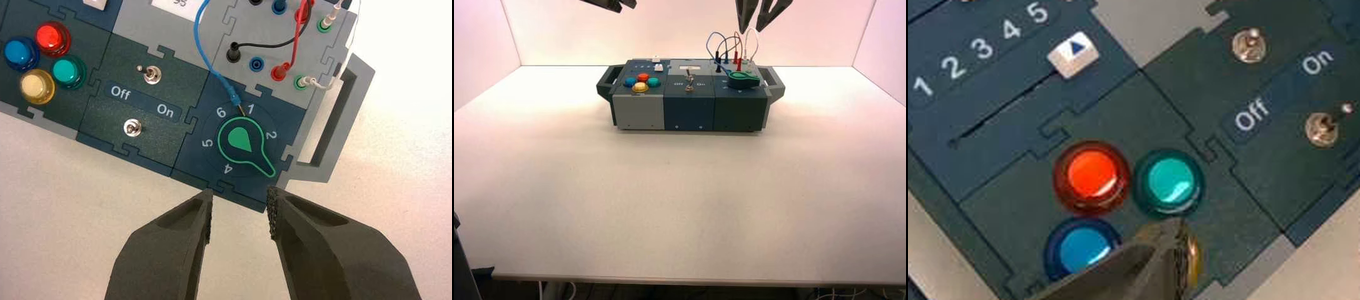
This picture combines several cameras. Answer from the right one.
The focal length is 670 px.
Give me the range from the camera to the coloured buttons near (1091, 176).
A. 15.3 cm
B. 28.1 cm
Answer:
B
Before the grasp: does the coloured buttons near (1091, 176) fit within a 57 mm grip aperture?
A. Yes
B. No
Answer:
A
